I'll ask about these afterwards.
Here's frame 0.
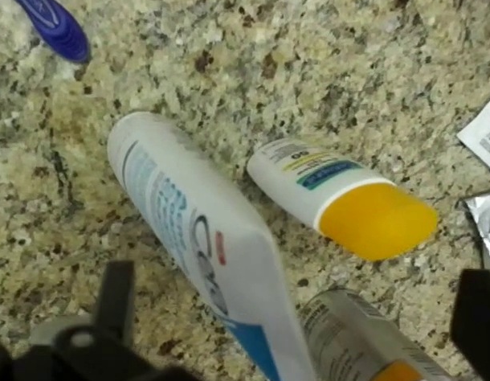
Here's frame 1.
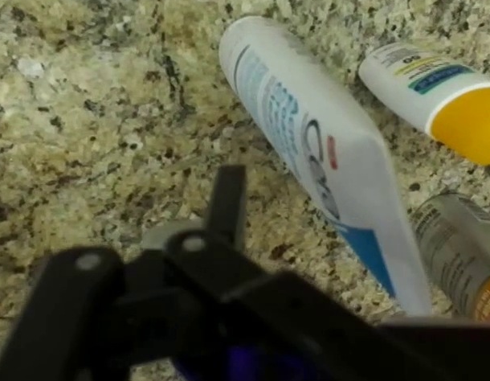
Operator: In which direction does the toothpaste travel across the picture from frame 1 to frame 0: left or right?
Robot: left
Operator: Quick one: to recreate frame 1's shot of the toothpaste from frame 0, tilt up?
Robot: no
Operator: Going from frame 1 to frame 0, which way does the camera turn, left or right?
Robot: right
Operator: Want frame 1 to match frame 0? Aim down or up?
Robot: up
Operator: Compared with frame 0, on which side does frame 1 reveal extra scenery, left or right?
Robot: left
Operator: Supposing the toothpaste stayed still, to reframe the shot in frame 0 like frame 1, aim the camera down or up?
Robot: down
